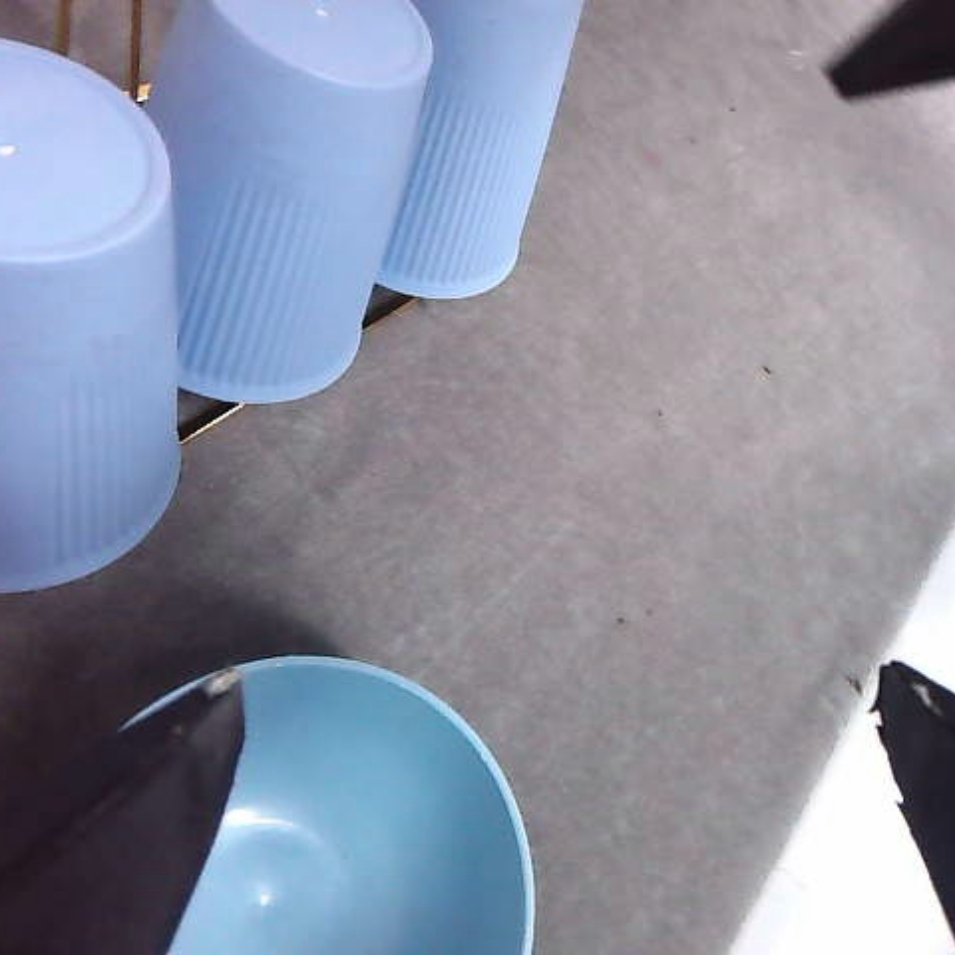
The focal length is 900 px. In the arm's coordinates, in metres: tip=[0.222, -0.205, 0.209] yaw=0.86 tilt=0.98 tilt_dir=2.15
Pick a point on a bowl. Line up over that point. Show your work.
Bowl: at (373, 834)
Where the gripper would land: (333, 884)
Offset right in the picture ≈ 0.009 m
Offset up in the picture ≈ 0.013 m
Picture right, in the arm's axes = (cos(yaw), sin(yaw)) = (cos(0.86), sin(0.86)) = (0.652, 0.758)
Picture up, in the arm's axes = (-sin(yaw), cos(yaw)) = (-0.758, 0.652)
Move = offset right * picture right + offset up * picture up = 0.009 * (0.652, 0.758) + 0.013 * (-0.758, 0.652) = (-0.004, 0.015) m
New position = tip + move = (0.222, -0.205) + (-0.004, 0.015) = (0.218, -0.190) m
Length of the move = sqrt((-0.004)^2 + 0.015^2) = 0.016 m
Lined up before the move (within 0.02 m)? 0.016 < 0.02, so yes
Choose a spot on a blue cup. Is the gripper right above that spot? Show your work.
Blue cup: at (44, 452)
Where the gripper would land: (333, 884)
Offset right in the picture ≈ -0.087 m
Offset up in the picture ≈ 0.065 m
Picture right, in the arm's axes = (cos(yaw), sin(yaw)) = (cos(0.86), sin(0.86)) = (0.652, 0.758)
Picture up, in the arm's axes = (-sin(yaw), cos(yaw)) = (-0.758, 0.652)
Move = offset right * picture right + offset up * picture up = -0.087 * (0.652, 0.758) + 0.065 * (-0.758, 0.652) = (-0.106, -0.024) m
New position = tip + move = (0.222, -0.205) + (-0.106, -0.024) = (0.116, -0.229) m
Length of the move = sqrt((-0.106)^2 + (-0.024)^2) = 0.109 m
Lined up (within 0.02 m)? 0.109 >= 0.02, so no
